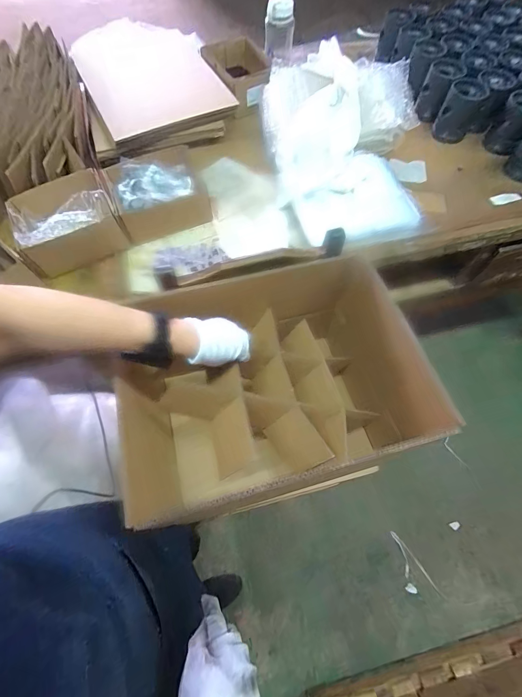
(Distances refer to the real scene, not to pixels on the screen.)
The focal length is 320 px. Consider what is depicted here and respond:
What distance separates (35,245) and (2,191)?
0.852 feet

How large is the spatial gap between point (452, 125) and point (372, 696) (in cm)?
176.5

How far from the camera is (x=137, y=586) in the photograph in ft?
1.431

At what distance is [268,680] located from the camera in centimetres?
110.6

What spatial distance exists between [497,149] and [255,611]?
165.1 centimetres

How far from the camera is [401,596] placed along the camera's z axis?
119.3cm

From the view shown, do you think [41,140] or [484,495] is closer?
[41,140]

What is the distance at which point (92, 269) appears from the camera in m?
0.688

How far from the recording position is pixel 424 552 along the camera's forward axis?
131.2 centimetres

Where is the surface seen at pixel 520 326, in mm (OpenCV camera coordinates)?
(1198, -102, 1457)

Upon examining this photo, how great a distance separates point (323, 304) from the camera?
29.33 inches

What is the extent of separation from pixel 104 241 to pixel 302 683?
1538 mm

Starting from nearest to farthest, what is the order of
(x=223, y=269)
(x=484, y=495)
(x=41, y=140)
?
(x=223, y=269) < (x=41, y=140) < (x=484, y=495)

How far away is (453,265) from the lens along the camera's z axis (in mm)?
899

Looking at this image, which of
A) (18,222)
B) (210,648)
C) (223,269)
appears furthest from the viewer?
(18,222)

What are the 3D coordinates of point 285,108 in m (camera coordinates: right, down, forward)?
(0.064, -0.626, 0.825)

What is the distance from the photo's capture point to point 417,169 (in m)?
0.862

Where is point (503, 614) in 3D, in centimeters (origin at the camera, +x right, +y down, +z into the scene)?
(97.7, 107.0, 126.9)

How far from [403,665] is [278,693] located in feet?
1.470

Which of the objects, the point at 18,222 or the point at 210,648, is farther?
the point at 18,222

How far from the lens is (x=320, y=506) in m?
1.437

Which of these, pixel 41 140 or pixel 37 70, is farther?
pixel 37 70

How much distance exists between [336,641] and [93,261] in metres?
1.478
